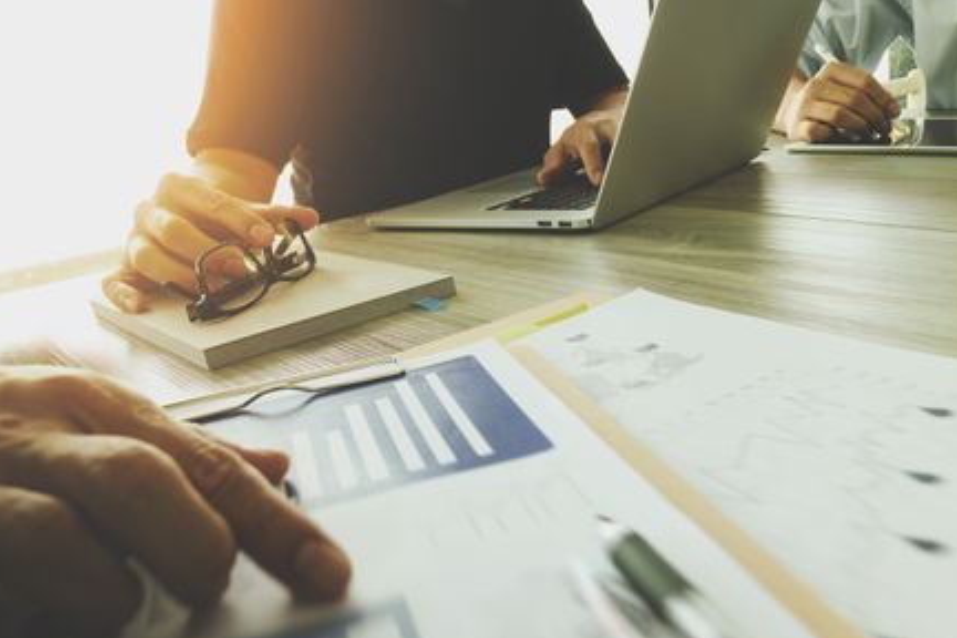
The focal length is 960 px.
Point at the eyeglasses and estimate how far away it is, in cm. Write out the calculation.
Position in the image: (247, 273)
Edges: (184, 306), (309, 244)
Apparent span = √((309 − 184)² + (306 − 244)²) = 140 px
Physical span ≈ 10.0 cm
Depth = focal length × physical span ÷ apparent span = 960 × 10.0 ÷ 140 = 68.6 cm
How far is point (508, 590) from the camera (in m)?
0.35
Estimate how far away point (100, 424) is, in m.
0.41
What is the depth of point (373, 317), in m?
0.63
